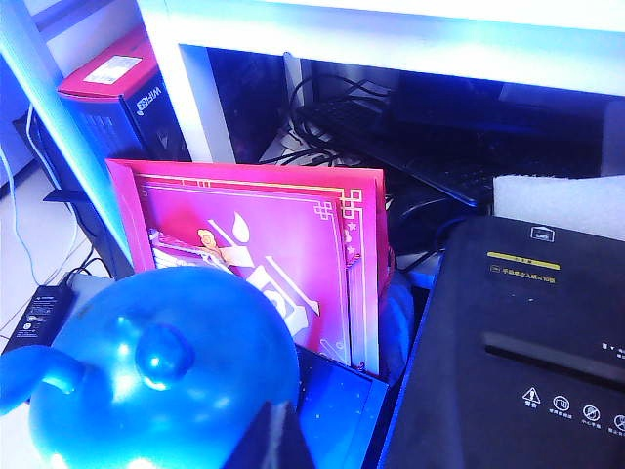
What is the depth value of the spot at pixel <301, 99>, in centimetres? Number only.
87.7
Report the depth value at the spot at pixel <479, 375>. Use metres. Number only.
0.376
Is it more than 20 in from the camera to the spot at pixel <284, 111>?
yes
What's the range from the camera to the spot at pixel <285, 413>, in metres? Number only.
0.089
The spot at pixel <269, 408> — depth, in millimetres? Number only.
91
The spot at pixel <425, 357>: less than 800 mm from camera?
yes
